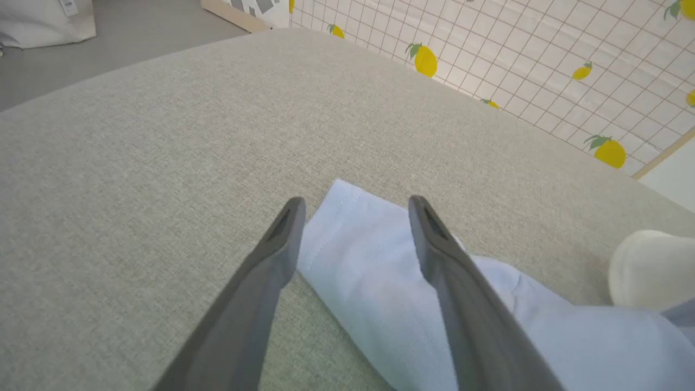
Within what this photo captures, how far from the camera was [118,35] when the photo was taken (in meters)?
0.979

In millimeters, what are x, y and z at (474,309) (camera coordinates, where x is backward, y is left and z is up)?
(-62, -30, -29)

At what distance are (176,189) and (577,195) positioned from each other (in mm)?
336

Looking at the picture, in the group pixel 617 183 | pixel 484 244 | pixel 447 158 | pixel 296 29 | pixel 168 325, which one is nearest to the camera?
pixel 168 325

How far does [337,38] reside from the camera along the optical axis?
1.387ft

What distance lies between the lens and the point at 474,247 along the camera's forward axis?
0.176m

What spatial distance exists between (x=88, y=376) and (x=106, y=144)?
5.83 inches

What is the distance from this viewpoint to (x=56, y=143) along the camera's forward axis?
0.590 ft

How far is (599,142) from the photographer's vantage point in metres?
0.718

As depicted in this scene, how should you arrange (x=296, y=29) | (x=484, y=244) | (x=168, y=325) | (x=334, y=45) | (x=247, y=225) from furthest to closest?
(x=296, y=29), (x=334, y=45), (x=484, y=244), (x=247, y=225), (x=168, y=325)

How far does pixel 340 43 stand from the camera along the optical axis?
404mm

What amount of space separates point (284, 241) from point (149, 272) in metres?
0.101

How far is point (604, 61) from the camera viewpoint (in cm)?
62.3

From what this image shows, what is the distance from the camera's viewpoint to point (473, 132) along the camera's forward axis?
0.921ft

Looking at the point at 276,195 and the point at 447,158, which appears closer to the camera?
the point at 276,195

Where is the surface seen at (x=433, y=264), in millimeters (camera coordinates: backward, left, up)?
(-81, -26, -24)

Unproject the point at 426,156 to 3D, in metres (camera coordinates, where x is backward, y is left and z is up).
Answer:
(-0.231, -0.069, 0.026)

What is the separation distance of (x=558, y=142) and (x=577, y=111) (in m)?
0.544

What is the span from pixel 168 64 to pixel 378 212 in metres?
0.267

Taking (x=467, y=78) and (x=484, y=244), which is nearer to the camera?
(x=484, y=244)

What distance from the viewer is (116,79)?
237 millimetres

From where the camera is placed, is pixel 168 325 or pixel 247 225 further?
pixel 247 225

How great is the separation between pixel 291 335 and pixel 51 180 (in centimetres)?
18.2
